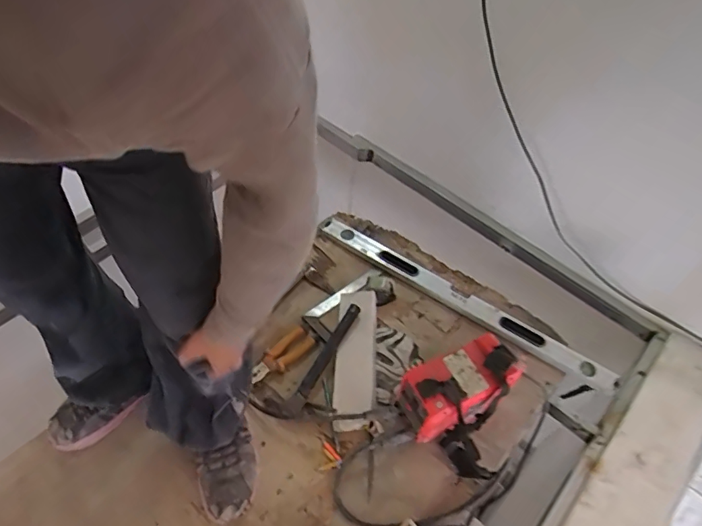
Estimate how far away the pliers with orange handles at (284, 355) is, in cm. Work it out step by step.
Endpoints: (251, 382), (312, 332)
Actual span ≈ 16.5 cm
Span in the image = √((312 - 251)² + (382 - 332)²) = 79 px
Focal length ≈ 500 px
Distance = focal length × actual span / span in the image = 500 × 16.5 / 79 = 104.4 cm
